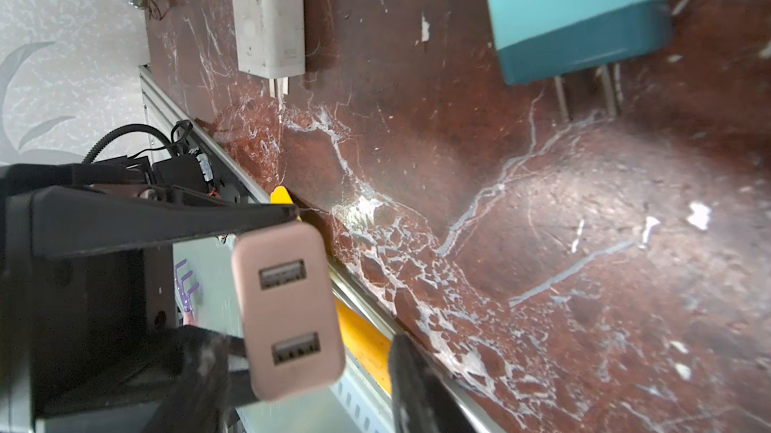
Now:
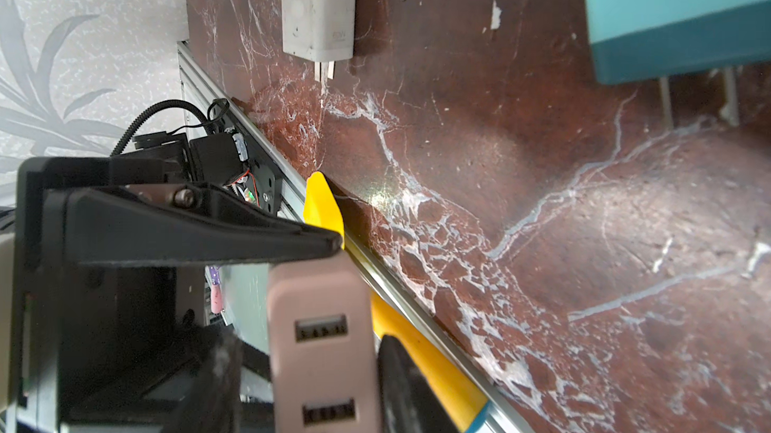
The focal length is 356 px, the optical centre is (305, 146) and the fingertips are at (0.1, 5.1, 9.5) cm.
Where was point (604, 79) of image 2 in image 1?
[510, 81]
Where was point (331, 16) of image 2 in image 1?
[281, 34]
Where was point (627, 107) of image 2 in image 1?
[537, 105]
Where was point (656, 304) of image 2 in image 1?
[577, 282]
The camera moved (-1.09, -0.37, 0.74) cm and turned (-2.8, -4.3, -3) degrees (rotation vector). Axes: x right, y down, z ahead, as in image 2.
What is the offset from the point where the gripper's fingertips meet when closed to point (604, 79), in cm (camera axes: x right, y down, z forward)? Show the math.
Match in image 1: (510, 81)
Lens distortion: small
Without the rotation = (510, 81) rotated by (2.8, 4.3, 3) degrees = (553, 71)
Parallax in x = 553 - 604 = -51 px
Pixels from centre = 553 - 305 = 248 px
Depth = (focal length * move right - pixels from centre * move ahead) / parallax = (356 * (-1.09) - 248 * 0.74) / (-51) = (-388.04 - 183.52) / (-51) = -571.56 / (-51) = 11.2 cm
Right of the camera = (x - centre x) * depth / focal length = (604 - 305) * 11.2 / 356 = 9.4 cm
Down from the camera = (y - centre y) * depth / focal length = (79 - 146) * 11.2 / 356 = -2.1 cm
Offset = (right, down, depth) - fingertips = (9.4, -2.1, 11.2) - (0.1, 5.1, 9.5) = (9.3, -7.2, 1.7) cm
Between the fingers? no
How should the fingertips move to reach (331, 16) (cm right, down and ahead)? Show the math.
Match in image 1: (281, 34)
Lens distortion: small
Without the rotation = (281, 34) rotated by (2.8, 4.3, 3) degrees = (314, 14)
Parallax in x = 314 - 331 = -17 px
Pixels from centre = 314 - 305 = 9 px
Depth = (focal length * move right - pixels from centre * move ahead) / parallax = (356 * (-1.09) - 9 * 0.74) / (-17) = (-388.04 - 6.66) / (-17) = -394.7 / (-17) = 23.2 cm
Right of the camera ≈ 1.7 cm
Down from the camera ≈ -8.0 cm
Offset = (right, down, depth) - fingertips = (1.7, -8.0, 23.2) - (0.1, 5.1, 9.5) = (1.6, -13.1, 13.7) cm
Between the fingers? no
